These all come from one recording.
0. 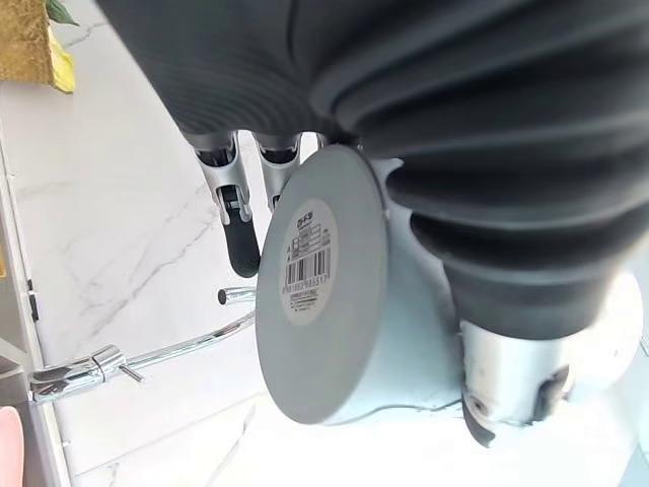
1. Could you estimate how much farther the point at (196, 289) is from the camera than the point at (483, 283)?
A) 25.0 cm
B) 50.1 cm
B) 50.1 cm
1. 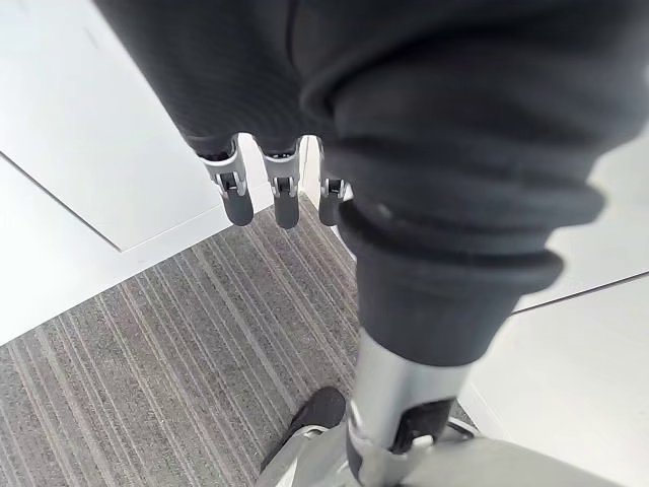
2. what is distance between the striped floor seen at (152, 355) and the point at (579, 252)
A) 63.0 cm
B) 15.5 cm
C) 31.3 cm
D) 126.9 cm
A) 63.0 cm
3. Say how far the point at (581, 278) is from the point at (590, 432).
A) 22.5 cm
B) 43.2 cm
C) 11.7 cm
A) 22.5 cm
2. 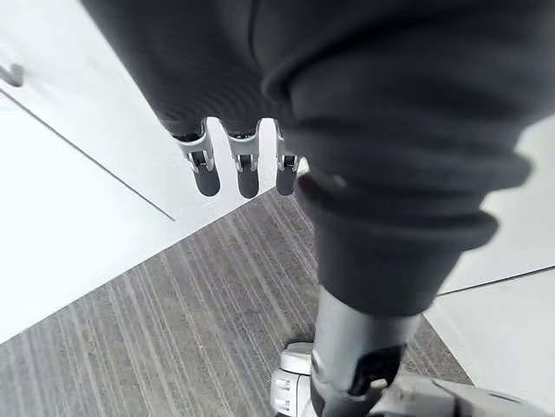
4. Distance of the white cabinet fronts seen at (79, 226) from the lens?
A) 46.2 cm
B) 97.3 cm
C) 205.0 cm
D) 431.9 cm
A) 46.2 cm
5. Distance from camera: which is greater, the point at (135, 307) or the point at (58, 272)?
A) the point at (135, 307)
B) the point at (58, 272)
A) the point at (135, 307)
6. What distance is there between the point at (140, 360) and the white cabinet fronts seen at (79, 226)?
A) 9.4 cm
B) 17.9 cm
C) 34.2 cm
C) 34.2 cm
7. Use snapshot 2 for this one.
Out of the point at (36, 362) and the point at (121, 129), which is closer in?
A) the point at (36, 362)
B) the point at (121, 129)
B) the point at (121, 129)
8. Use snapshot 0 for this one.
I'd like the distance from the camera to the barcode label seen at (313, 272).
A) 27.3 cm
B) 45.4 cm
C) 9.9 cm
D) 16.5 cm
C) 9.9 cm
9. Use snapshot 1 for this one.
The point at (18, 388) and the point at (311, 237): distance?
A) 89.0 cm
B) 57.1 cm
B) 57.1 cm
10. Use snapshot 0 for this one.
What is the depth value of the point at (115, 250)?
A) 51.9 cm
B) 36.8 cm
A) 51.9 cm
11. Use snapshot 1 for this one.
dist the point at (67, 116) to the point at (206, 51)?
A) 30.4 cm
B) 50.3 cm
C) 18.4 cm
A) 30.4 cm
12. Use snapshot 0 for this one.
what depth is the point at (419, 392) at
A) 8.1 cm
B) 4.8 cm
A) 8.1 cm
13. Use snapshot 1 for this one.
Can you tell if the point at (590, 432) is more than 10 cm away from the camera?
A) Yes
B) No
A) Yes
